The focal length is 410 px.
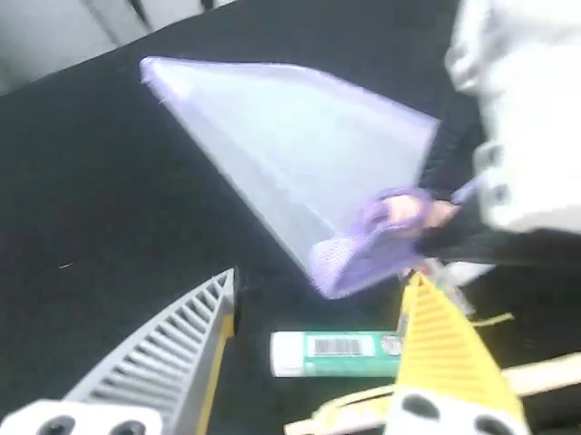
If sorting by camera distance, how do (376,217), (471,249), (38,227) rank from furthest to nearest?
1. (38,227)
2. (376,217)
3. (471,249)

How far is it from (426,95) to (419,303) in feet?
0.816

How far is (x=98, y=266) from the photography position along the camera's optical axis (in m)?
0.265

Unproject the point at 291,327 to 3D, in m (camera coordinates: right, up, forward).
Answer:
(0.006, -0.061, 0.216)

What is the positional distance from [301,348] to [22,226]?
23.3 cm

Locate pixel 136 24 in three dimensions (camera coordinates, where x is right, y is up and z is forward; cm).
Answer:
(-19.9, 26.1, 57.6)

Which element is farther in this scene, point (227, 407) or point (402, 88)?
point (402, 88)

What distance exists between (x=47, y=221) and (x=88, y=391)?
0.850ft

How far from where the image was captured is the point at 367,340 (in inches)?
7.33

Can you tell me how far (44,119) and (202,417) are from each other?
38.4 cm

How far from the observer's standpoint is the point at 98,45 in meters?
0.569

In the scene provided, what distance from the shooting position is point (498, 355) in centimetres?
19.0

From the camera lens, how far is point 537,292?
0.206m

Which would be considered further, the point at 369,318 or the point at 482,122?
the point at 369,318

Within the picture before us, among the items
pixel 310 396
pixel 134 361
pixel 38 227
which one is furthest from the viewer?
pixel 38 227

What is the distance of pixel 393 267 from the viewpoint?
0.560ft

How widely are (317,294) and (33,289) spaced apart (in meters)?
0.180

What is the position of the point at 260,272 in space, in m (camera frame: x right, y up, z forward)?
(-0.011, -0.036, 0.241)

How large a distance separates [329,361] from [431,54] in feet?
0.936

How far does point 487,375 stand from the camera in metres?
0.085

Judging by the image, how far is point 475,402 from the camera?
77 millimetres

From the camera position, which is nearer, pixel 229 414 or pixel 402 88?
pixel 229 414

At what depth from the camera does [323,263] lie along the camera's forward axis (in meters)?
0.163
